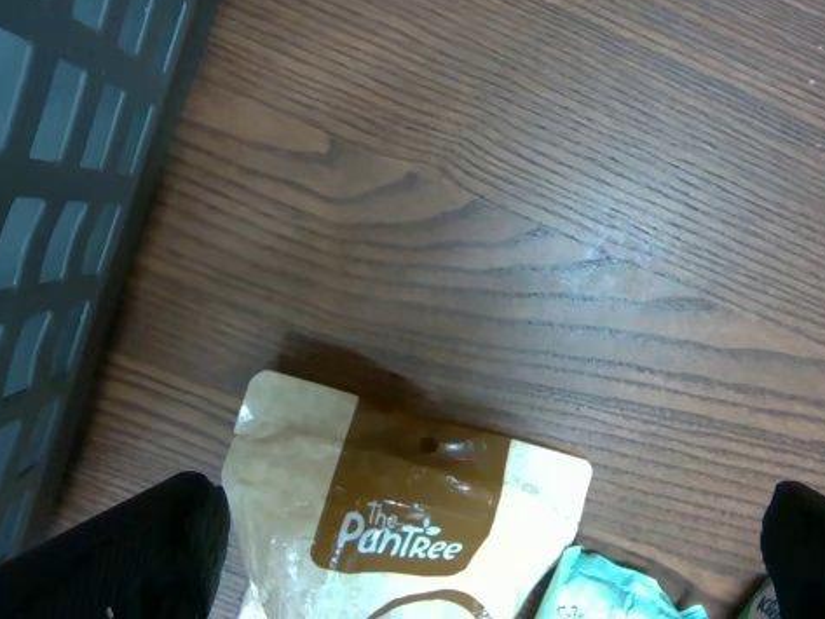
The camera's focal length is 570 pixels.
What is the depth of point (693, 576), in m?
0.273
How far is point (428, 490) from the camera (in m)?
0.231
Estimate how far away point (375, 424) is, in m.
0.234
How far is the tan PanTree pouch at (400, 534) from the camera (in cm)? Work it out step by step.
Physical span ≈ 14.1 cm
Opposite edges: (224, 485), (544, 574)
Span in the image = sqrt((544 - 224)^2 + (574 - 485)^2) = 332 px
Distance from the camera = focal length * physical span / span in the image = 570 * 14.1 / 332 = 24.2 cm
